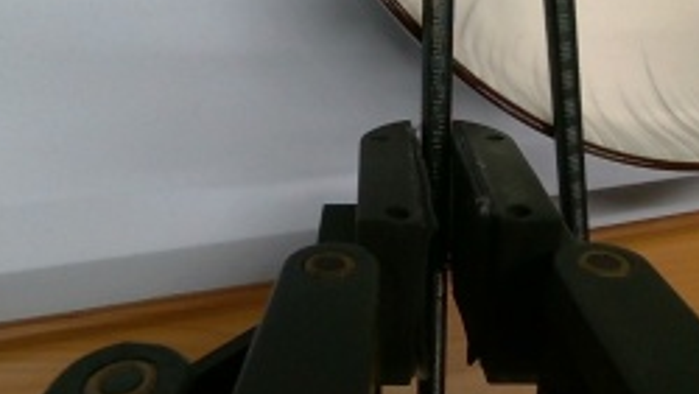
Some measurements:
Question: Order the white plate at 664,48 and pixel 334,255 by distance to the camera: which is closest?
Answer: Pretty sure it's pixel 334,255.

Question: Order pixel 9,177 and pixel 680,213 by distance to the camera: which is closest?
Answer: Pretty sure it's pixel 9,177.

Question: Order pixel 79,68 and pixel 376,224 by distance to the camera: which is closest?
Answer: Pretty sure it's pixel 376,224.

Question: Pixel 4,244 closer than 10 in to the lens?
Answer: Yes

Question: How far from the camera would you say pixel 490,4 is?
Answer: About 5.0 in from the camera.

